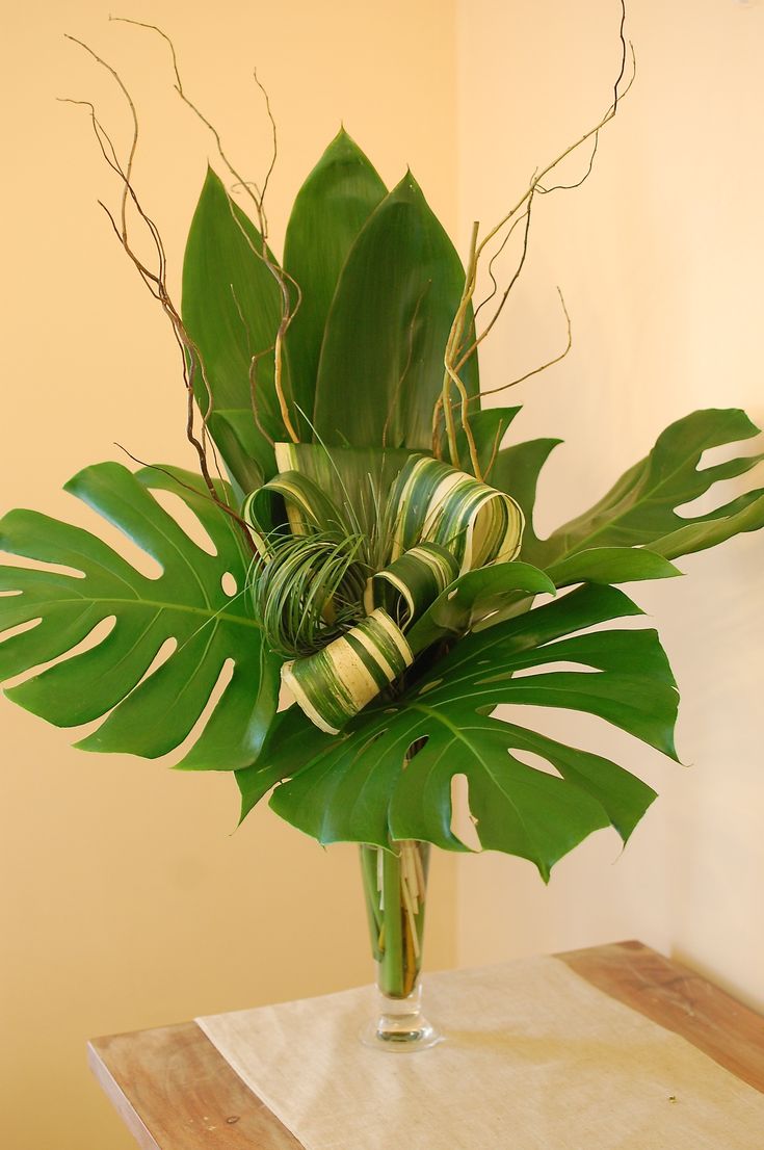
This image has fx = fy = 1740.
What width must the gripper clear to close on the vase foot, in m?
Probably around 0.07 meters.
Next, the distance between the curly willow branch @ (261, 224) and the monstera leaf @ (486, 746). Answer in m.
Looks like 0.50 meters.
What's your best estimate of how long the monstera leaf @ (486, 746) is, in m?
Approximately 0.37 meters.
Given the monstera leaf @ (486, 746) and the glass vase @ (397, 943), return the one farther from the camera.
It's the glass vase.
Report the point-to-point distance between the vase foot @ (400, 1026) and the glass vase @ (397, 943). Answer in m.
I'd say 0.09 meters.
